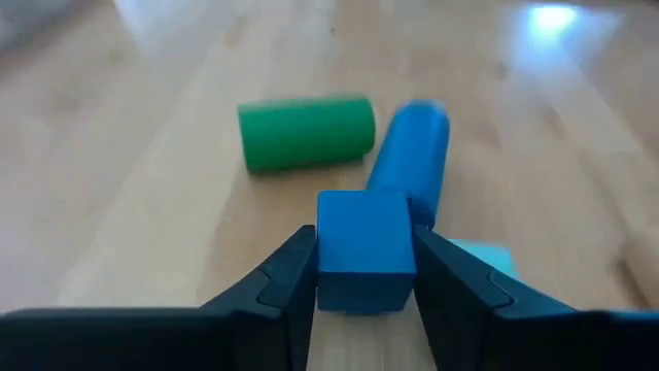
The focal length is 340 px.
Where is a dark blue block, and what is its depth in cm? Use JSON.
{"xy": [408, 169], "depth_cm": 13.3}
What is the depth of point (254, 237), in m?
0.138
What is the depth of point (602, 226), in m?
0.160
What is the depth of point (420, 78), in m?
0.232
